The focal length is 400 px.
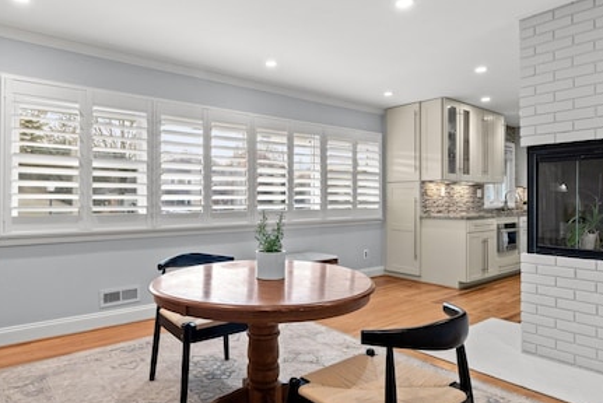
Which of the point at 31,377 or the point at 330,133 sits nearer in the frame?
the point at 31,377

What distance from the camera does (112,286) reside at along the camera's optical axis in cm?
355

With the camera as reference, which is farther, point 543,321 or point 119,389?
point 543,321

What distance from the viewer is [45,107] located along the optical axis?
3.19m

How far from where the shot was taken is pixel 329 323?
3716mm

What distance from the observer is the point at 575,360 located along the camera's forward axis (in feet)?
9.36

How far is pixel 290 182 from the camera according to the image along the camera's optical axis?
4.96 meters

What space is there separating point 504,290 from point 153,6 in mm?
5039

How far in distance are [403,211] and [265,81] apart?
2760 millimetres

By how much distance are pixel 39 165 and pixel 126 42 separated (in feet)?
4.16

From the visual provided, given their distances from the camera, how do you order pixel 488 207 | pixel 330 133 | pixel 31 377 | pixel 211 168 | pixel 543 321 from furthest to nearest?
1. pixel 488 207
2. pixel 330 133
3. pixel 211 168
4. pixel 543 321
5. pixel 31 377

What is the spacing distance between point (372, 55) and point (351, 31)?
615 millimetres

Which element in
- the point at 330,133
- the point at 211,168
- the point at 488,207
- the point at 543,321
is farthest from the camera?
the point at 488,207

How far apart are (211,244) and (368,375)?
2.88 meters

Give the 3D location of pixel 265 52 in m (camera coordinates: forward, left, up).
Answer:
(3.76, 0.35, 1.38)

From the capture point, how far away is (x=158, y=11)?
290 centimetres

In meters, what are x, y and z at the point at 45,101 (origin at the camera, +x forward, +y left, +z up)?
(3.19, 2.10, 0.82)

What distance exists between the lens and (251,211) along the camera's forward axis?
14.9 ft

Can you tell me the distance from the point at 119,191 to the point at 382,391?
117 inches

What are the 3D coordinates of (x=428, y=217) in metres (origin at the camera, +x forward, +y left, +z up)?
(5.71, -1.74, -0.23)

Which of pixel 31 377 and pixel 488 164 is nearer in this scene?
pixel 31 377

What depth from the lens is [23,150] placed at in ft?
10.1

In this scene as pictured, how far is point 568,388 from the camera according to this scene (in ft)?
8.32
